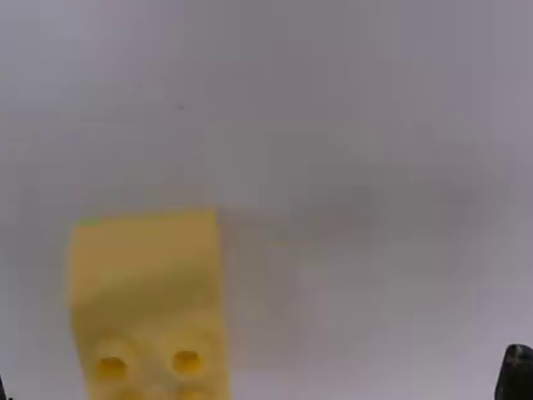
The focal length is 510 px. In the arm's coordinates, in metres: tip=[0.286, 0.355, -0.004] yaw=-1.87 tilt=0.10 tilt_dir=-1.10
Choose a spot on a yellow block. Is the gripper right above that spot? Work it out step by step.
Yellow block: pixel (145, 316)
Going straight down, the gripper lands at: (242, 286)
Gap right in the picture ≈ -0.019 m
Gap up in the picture ≈ 0.009 m (measured in the arm's xy plane; from this camera angle, the point appears below the landing spot)
Picture right, in the arm's axes = (cos(yaw), sin(yaw)) = (cos(-1.87), sin(-1.87)) = (-0.295, -0.956)
Picture up, in the arm's axes = (-sin(yaw), cos(yaw)) = (0.956, -0.295)
Move = gap right × picture right + gap up × picture up = -0.019 × (-0.295, -0.956) + 0.009 × (0.956, -0.295) = (0.014, 0.016) m
Goal = tip + move = (0.286, 0.355) + (0.014, 0.016) = (0.300, 0.371) m
Length of the move = √(0.014² + 0.016²) = 0.021 m
Lined up (within 0.02 m)? 0.021 ≥ 0.02, so no
